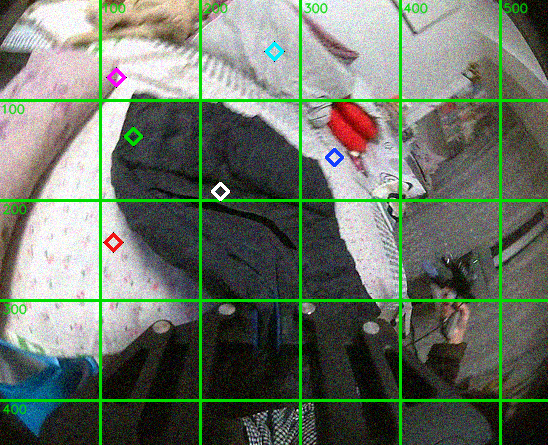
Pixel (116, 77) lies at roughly 0.29 m from the camera.
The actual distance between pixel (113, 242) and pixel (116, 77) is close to 0.37 m.
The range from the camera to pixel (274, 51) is 0.68 m.
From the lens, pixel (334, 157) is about 0.86 m away.
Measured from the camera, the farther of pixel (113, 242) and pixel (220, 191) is pixel (113, 242).
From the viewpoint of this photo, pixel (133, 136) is 0.15 m away.
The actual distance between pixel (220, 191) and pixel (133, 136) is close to 0.10 m.
